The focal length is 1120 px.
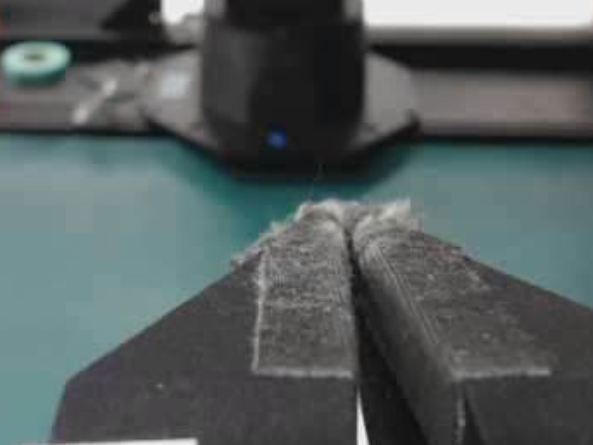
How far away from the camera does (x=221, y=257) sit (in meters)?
0.70

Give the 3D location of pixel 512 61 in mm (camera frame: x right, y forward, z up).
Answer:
(192, 998, 143)

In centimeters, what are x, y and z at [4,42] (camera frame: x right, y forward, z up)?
(-25.1, 95.0, 15.5)

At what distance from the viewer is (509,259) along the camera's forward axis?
2.365 ft

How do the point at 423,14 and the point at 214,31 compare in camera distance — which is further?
the point at 423,14

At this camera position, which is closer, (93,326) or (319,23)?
(93,326)

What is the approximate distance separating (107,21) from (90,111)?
0.16 metres

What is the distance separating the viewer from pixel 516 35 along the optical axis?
3.337 feet

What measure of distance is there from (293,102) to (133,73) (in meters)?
0.18

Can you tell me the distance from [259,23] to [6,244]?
0.23m

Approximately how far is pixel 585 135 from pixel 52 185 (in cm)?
40.7

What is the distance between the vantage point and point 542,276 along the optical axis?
705 mm

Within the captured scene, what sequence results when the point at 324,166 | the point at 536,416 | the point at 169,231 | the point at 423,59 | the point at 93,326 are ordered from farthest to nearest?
the point at 423,59
the point at 324,166
the point at 169,231
the point at 93,326
the point at 536,416

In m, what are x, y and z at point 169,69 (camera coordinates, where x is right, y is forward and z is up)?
(-0.103, 0.907, 0.124)

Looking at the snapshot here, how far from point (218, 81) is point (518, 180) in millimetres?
228

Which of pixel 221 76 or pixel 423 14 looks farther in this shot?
pixel 423 14

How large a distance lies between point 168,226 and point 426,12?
0.47 m

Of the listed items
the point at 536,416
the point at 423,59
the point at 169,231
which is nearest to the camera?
the point at 536,416

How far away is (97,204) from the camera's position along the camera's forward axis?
0.75m

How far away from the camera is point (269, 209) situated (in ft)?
2.48

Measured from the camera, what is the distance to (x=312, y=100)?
2.640 feet

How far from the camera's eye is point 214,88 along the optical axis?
32.35 inches

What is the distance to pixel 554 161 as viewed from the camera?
0.84 meters
